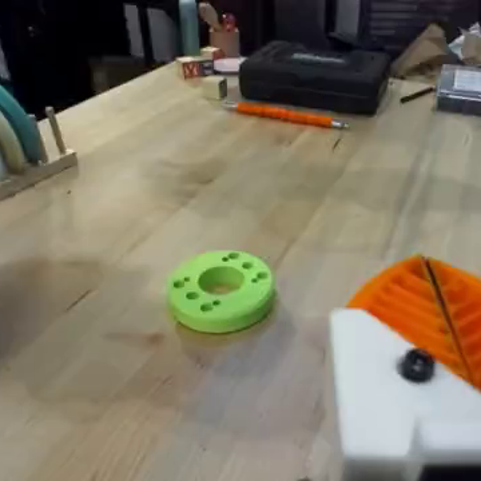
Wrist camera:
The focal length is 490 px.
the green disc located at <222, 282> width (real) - 8 cm
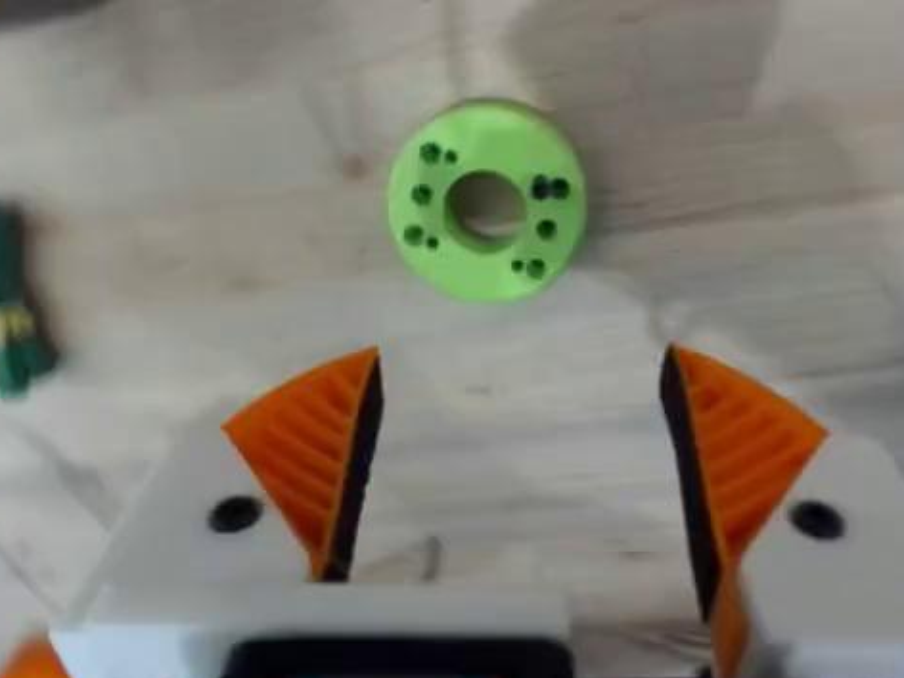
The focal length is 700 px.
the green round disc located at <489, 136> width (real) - 9 cm
